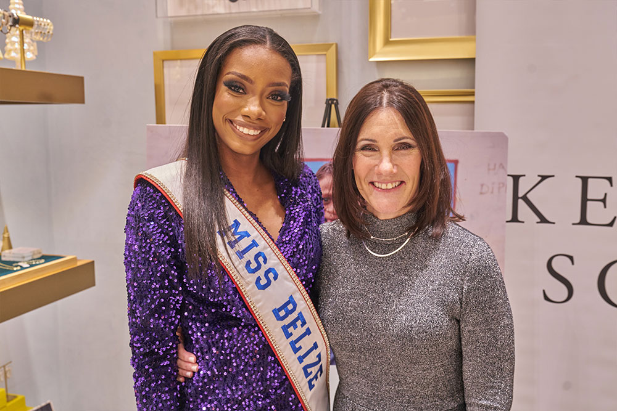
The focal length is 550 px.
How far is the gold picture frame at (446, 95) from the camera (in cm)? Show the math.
Endpoints: (421, 95), (474, 95)
Actual size ≈ 17.0 cm
Size in the image = 474 - 421 = 53 px
Distance from the camera = focal length * actual size / size in the image = 550 * 17.0 / 53 = 176.4 cm
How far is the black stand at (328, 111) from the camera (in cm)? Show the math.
Endpoints: (329, 98), (329, 127)
Actual size ≈ 9.3 cm
Size in the image = 127 - 98 = 29 px
Distance from the camera = focal length * actual size / size in the image = 550 * 9.3 / 29 = 176.4 cm
